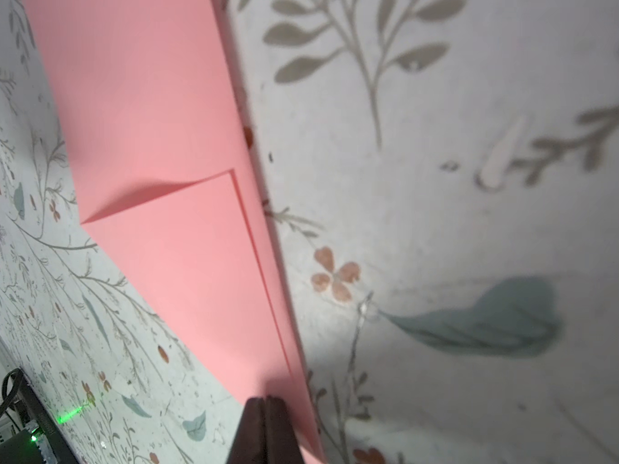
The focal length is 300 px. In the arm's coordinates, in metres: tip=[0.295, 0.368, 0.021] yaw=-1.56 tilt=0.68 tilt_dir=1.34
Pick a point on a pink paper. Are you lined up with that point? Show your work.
Pink paper: at (129, 41)
Going straight down, the gripper lands at: (272, 407)
Gap right in the picture ~ -0.048 m
Gap up in the picture ~ 0.103 m
Picture right, in the arm's axes = (cos(yaw), sin(yaw)) = (cos(-1.56), sin(-1.56)) = (0.011, -1.000)
Picture up, in the arm's axes = (-sin(yaw), cos(yaw)) = (1.000, 0.011)
Move = gap right * picture right + gap up * picture up = -0.048 * (0.011, -1.000) + 0.103 * (1.000, 0.011) = (0.102, 0.049) m
New position = tip + move = (0.295, 0.368) + (0.102, 0.049) = (0.397, 0.417) m
Distance to move = sqrt(0.102**2 + 0.049**2) = 0.113 m
Lined up (within 0.02 m)? 0.113 >= 0.02, so no
